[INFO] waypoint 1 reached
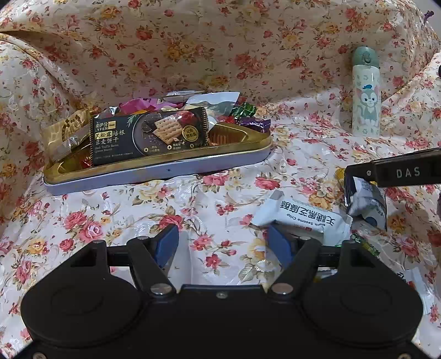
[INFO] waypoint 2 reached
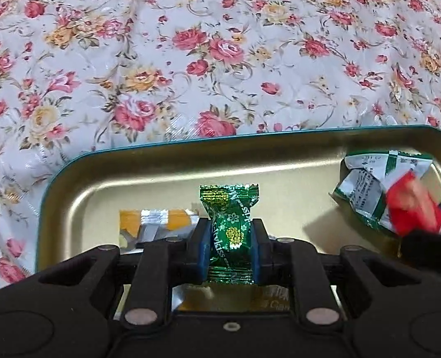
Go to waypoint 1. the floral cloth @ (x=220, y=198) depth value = 199 millimeters
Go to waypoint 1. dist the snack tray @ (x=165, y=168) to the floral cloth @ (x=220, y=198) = 67 millimeters
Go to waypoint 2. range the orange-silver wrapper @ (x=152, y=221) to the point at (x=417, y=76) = 286 millimeters
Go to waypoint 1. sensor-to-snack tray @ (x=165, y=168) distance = 210 millimeters
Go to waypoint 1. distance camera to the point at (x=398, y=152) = 289 millimeters
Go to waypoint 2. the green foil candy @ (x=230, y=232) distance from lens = 147 millimeters
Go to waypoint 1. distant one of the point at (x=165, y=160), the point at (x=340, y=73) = The point at (x=340, y=73)
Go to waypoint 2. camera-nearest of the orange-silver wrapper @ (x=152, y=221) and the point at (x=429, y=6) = The orange-silver wrapper @ (x=152, y=221)
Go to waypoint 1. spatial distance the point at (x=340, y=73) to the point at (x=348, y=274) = 460 millimeters
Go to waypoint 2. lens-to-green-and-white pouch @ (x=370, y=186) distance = 189 millimeters
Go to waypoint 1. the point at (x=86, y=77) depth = 284 millimeters
